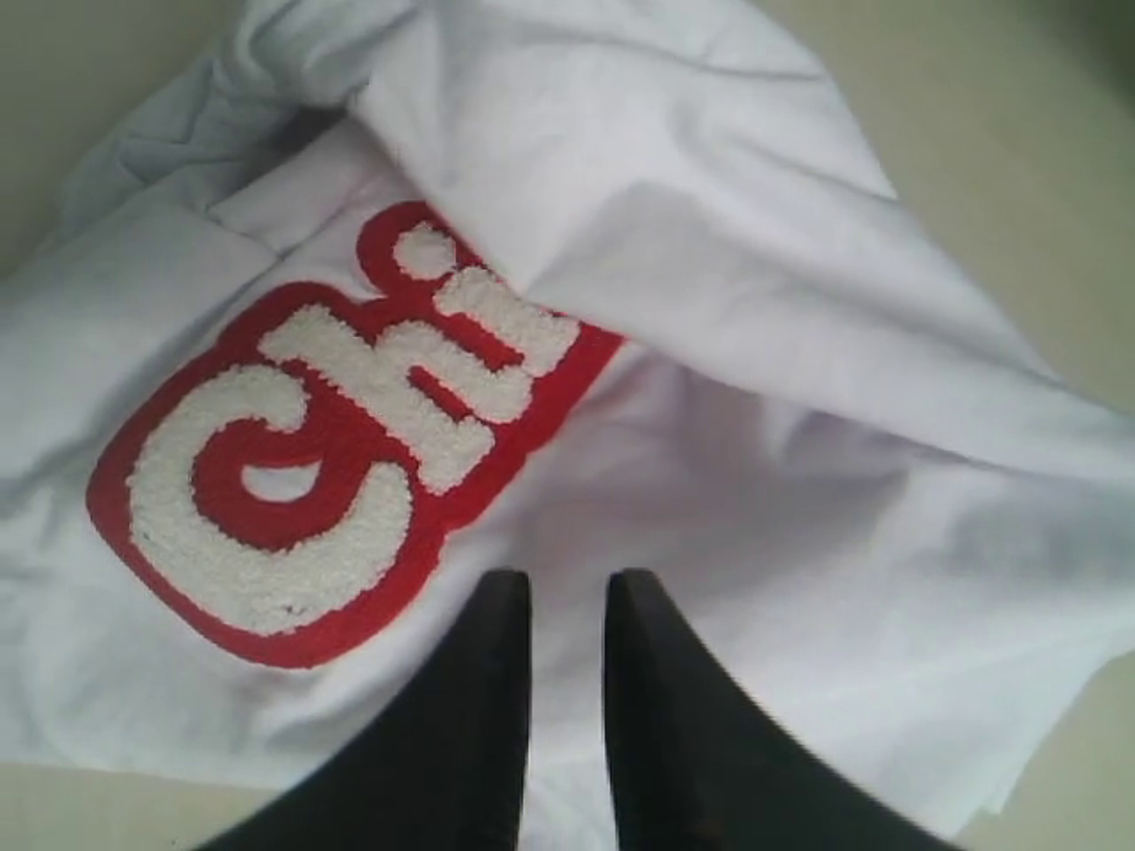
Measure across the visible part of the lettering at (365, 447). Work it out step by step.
Actual span: about 8.3 cm
Edge pixels: (226, 327), (459, 528)
Apparent span = sqrt((459 - 226)^2 + (528 - 327)^2) = 308 px
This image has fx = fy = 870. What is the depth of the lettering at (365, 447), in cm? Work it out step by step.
Distance from the camera = focal length * actual span / apparent span = 870 * 8.3 / 308 = 23.4 cm
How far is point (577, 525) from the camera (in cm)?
22.6
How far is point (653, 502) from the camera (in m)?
0.227
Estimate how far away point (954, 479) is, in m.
0.220
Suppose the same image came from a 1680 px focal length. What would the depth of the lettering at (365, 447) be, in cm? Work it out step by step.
Distance from the camera = focal length * actual span / apparent span = 1680 * 8.3 / 308 = 45.3 cm
